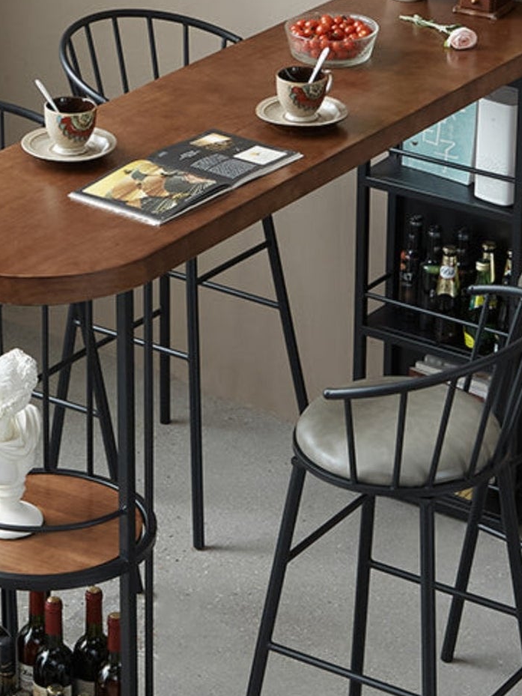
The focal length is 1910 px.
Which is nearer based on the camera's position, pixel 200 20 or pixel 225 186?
pixel 225 186

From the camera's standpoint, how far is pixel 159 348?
403 centimetres

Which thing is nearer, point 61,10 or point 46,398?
point 46,398

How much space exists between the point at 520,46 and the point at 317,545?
3.78 ft

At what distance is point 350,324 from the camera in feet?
14.2

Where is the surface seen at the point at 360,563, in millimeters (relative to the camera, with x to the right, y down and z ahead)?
(168, 362, 3237)

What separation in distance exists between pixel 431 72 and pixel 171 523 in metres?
1.18

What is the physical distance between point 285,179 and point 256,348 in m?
1.49

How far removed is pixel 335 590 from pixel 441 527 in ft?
1.10

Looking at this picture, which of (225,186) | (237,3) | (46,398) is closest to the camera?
(225,186)

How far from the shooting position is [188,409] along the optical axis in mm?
4510

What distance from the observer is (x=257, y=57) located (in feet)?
11.8

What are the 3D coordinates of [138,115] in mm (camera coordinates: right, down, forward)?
(-214, -406, 3329)

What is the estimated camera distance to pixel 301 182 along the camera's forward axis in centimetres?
309

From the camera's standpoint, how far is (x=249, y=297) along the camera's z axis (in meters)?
4.06

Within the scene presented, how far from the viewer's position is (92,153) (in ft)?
10.3

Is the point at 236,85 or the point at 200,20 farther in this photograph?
the point at 200,20

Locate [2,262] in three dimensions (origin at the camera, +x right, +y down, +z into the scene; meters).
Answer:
(-0.37, -0.12, 2.77)

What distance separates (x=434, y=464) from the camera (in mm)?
2857

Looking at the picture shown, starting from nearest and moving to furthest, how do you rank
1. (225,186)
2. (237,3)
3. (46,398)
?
(225,186) → (46,398) → (237,3)

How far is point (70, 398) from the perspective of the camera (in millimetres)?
4593

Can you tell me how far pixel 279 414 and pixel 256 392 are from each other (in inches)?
3.2

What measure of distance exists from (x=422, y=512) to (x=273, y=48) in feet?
3.72
